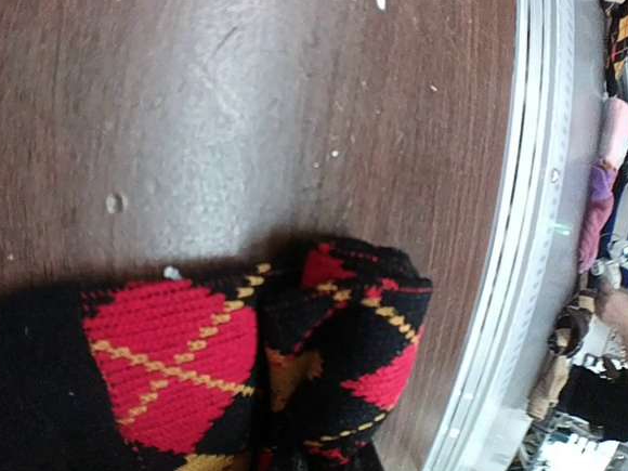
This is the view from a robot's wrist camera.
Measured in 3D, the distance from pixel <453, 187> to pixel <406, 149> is 35 millimeters.
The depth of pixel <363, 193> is 99 millimeters.
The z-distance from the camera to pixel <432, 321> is 146 millimeters.
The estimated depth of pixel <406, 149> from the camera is 107 millimeters.
